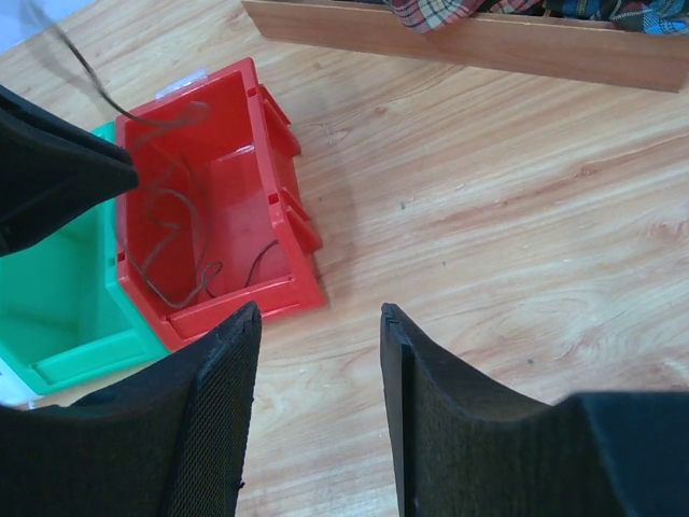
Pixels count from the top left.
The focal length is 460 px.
(1) 60 centimetres — is the surface at column 626, row 353 closer than that to the camera?
Solution: Yes.
(2) Could you check if the surface at column 160, row 472 is closer to the camera than 16 centimetres?
Solution: Yes.
(3) What is the direct line distance between the surface at column 160, row 472 and the surface at column 324, row 153? A rough figure will do. Say it as you would aloud.
Solution: Thirty-three centimetres.
(4) how far between the surface at column 149, row 211 and the surface at column 626, row 353
A rough figure will do. Say it as you would aloud.
Solution: Thirty-three centimetres.
(5) Where along the depth axis is the surface at column 324, row 153, counting from the camera? A rough figure will do. Say it as you would aloud.
Solution: Thirty-eight centimetres.
(6) Tell me how far into the scene the surface at column 668, row 82 sits, measured from the camera. A rough figure will do. Say it as you would aloud.
Solution: Thirty centimetres.
(7) What is the distance between the camera and the surface at column 542, row 378? A rough figure will do. Say it as you would aloud.
Solution: Twenty-seven centimetres.
